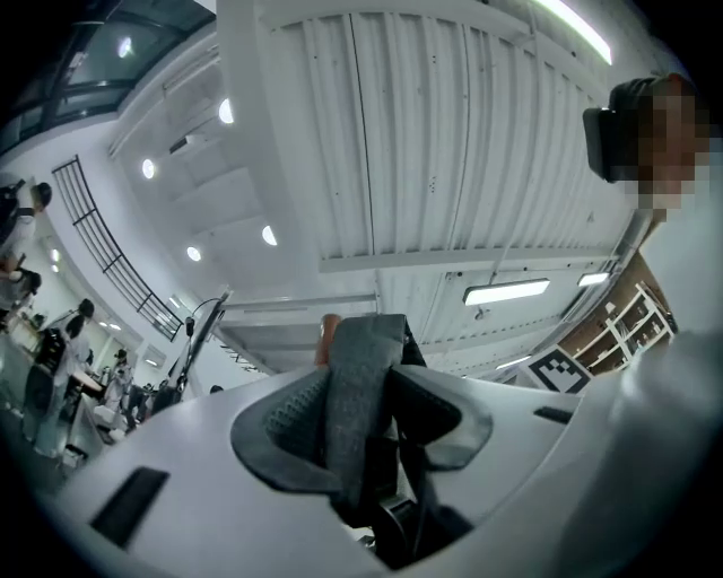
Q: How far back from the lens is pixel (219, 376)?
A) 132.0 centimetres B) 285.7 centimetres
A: B
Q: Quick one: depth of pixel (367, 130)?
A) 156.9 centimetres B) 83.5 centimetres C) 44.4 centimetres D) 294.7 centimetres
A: B
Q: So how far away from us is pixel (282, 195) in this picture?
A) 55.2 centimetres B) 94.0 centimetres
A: B
